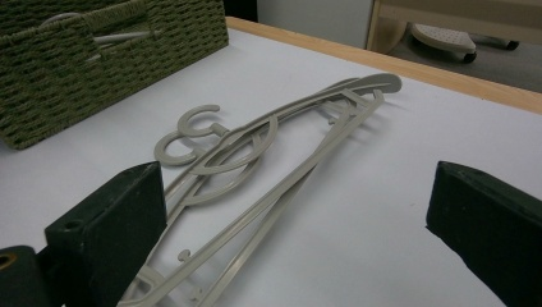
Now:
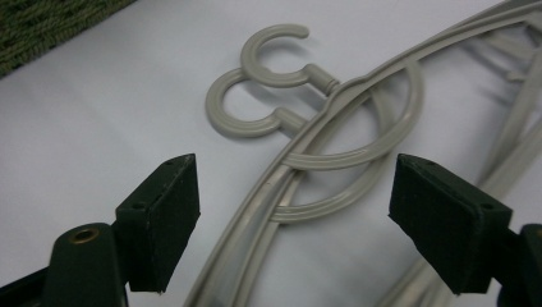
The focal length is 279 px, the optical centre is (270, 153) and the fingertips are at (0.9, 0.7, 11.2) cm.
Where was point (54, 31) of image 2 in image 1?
[68, 118]
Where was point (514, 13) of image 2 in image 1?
[336, 89]
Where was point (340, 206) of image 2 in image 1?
[225, 191]
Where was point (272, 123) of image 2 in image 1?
[191, 156]
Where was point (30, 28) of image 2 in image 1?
[54, 117]
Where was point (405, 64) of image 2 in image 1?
[269, 118]
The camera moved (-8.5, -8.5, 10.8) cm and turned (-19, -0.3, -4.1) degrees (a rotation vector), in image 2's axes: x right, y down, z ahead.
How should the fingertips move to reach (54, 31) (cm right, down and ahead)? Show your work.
Match in image 1: (68, 118)
Lens distortion: small
Corrected for the turn = (68, 118) rotated by (19, 0.3, 4.1) degrees = (54, 0)
Disparity in y = 0 − 31 = -31 px
Pixels from centre = 0 − 153 = -153 px
Depth = (focal length × move down − pixels from centre × move ahead) ÷ disparity = (279 × (-8.5) − (-153) × 10.8) ÷ (-31) = (-2371.5 − (-1652.4)) ÷ (-31) = -719.1 ÷ (-31) = 23.2 cm
Right of the camera ≈ -18.2 cm
Down from the camera ≈ -10.2 cm
Offset = (right, down, depth) − fingertips = (-18.2, -10.2, 23.2) − (0.9, 0.7, 11.2) = (-19.1, -10.9, 12.0) cm
Between the fingers? no
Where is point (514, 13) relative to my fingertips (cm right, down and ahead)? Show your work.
Match in image 1: (336, 89)
Lens distortion: small
Corrected for the turn = (336, 89) rotated by (19, 0.3, 4.1) degrees = (356, -15)
Disparity in x = 356 − 514 = -158 px
Pixels from centre = 356 − 270 = 86 px
Depth = (focal length × move right − pixels from centre × move ahead) ÷ disparity = (279 × (-8.5) − 86 × 10.8) ÷ (-158) = (-2371.5 − 928.8) ÷ (-158) = -3300.3 ÷ (-158) = 20.9 cm
Right of the camera = (x − centre x) × depth ÷ focal length = (514 − 270) × 20.9 ÷ 279 = 18.3 cm
Down from the camera = (y − centre y) × depth ÷ focal length = (13 − 153) × 20.9 ÷ 279 = -10.5 cm
Offset = (right, down, depth) − fingertips = (18.3, -10.5, 20.9) − (0.9, 0.7, 11.2) = (17.4, -11.2, 9.7) cm
Between the fingers? no
